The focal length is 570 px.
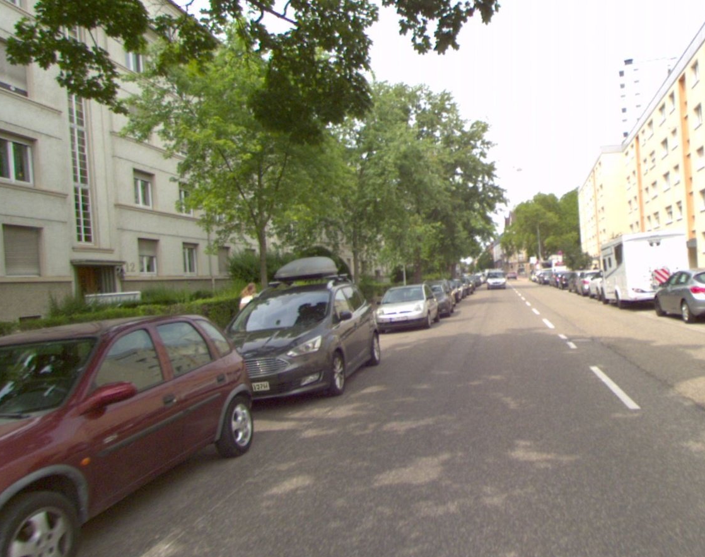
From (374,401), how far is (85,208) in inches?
861

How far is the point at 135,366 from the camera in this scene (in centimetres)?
483

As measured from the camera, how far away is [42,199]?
23.1 m

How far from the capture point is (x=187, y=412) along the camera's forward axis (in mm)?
5082

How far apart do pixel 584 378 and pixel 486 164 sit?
4644cm

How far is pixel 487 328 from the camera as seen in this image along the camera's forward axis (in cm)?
1674

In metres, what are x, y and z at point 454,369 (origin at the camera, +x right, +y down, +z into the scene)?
(1.90, 1.63, 10.10)

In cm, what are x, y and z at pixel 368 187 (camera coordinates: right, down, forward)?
(118, -455, 2965)

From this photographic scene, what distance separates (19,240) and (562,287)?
114 ft

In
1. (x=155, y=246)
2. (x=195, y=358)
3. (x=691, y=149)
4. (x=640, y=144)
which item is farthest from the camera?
(x=640, y=144)

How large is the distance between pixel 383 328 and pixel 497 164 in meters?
39.4

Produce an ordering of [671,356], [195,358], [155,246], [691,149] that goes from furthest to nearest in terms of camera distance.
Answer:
[691,149] > [155,246] > [671,356] > [195,358]

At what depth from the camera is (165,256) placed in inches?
1178

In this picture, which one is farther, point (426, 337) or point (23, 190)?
point (23, 190)

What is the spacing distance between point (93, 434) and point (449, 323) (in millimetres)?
16727

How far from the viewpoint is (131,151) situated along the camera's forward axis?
91.8 feet

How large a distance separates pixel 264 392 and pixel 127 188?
22063 mm

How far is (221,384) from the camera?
5.65m

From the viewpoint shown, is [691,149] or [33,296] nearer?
[33,296]

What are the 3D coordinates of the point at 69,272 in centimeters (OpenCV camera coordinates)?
(-958, -20, 2407)

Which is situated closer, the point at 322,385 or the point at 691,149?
the point at 322,385

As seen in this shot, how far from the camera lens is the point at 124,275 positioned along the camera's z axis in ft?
88.5

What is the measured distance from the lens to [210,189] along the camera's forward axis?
20650mm
